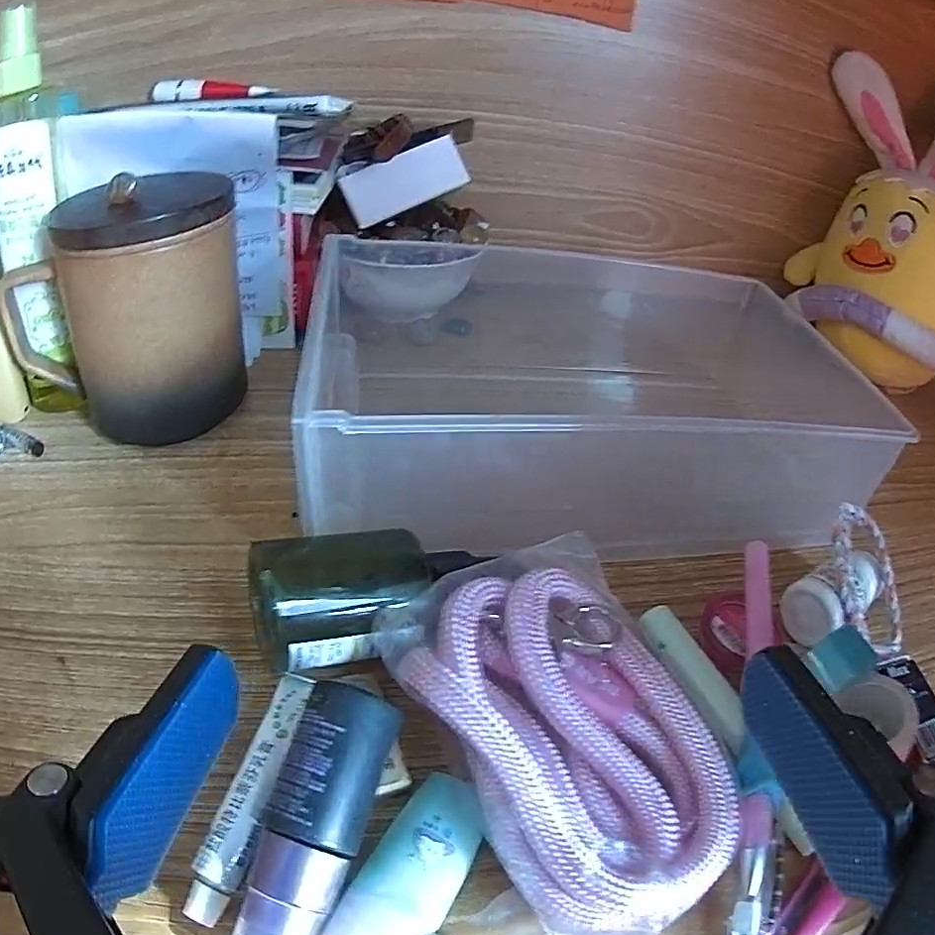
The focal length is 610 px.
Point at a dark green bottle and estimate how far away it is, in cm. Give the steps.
Position in the image: (332, 582)
Edges: (361, 531), (373, 656)
Size in pixels = sqrt((373 - 361)**2 + (656 - 531)**2) = 126 px
Physical size ~ 3.8 cm
Depth = focal length * physical size / size in pixels = 610 * 3.8 / 126 = 18.4 cm
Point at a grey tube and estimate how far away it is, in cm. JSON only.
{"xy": [312, 800], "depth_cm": 12.7}
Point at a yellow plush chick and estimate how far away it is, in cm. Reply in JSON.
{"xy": [907, 265], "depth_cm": 34.3}
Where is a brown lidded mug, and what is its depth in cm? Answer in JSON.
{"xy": [144, 314], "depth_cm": 21.6}
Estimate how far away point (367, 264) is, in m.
0.305
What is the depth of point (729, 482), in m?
0.223
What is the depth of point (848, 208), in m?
0.394
